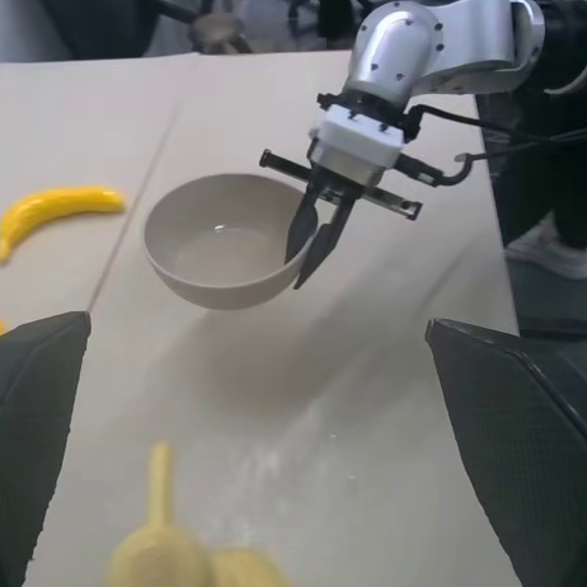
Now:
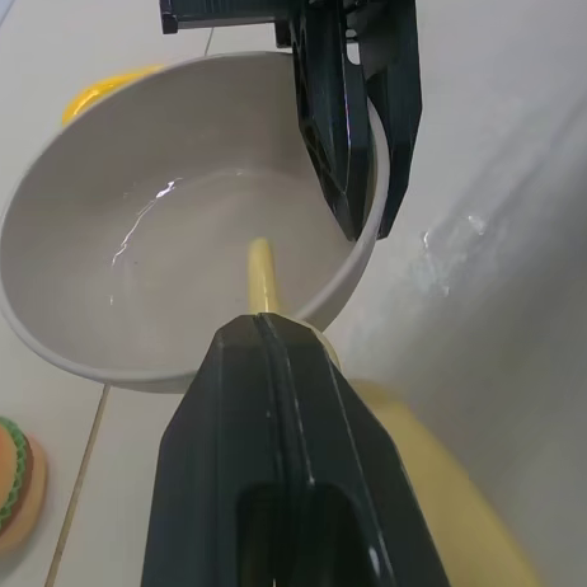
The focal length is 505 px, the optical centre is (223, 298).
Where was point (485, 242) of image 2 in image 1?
[364, 392]
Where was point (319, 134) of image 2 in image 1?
moved
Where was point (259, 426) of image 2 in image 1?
on the gripper
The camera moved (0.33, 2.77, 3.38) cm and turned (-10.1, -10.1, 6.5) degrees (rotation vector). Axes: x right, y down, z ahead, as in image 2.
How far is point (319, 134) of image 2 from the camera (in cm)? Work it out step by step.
Same point in image 1: it moved, so can't triangulate
Depth by eye ≈ 14.4 cm
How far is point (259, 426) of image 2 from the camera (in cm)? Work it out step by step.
Same point in image 1: it moves with the camera, so can't triangulate
Depth by eye ≈ 6.1 cm
